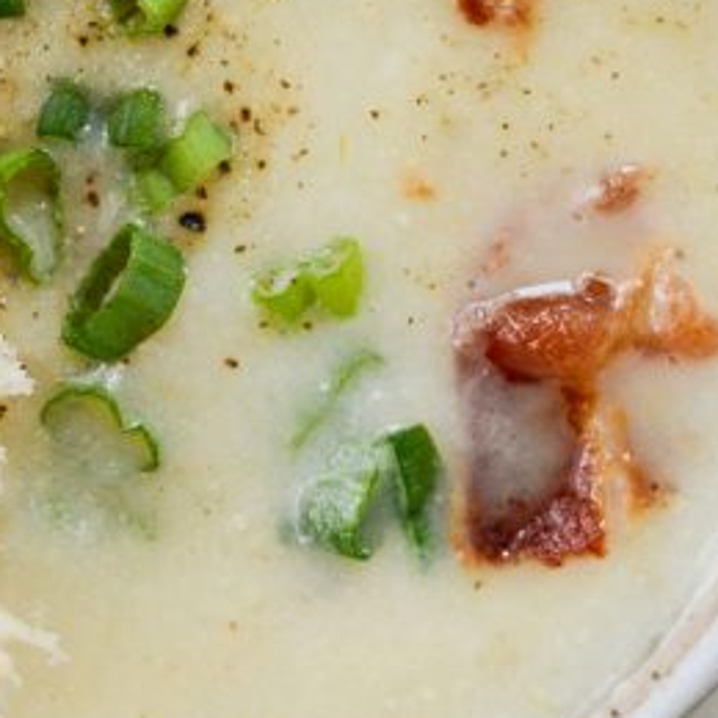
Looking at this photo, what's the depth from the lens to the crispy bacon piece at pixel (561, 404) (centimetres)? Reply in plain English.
Looking through the camera, the crispy bacon piece at pixel (561, 404) is about 35.0 cm away.
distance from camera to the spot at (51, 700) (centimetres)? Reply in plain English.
In camera coordinates, the spot at (51, 700) has a depth of 35.2 cm.
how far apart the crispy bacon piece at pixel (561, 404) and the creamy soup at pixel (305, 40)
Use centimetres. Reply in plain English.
The vector from the crispy bacon piece at pixel (561, 404) to the creamy soup at pixel (305, 40) has a length of 3.2 cm.
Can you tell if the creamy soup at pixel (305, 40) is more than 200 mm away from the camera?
Yep
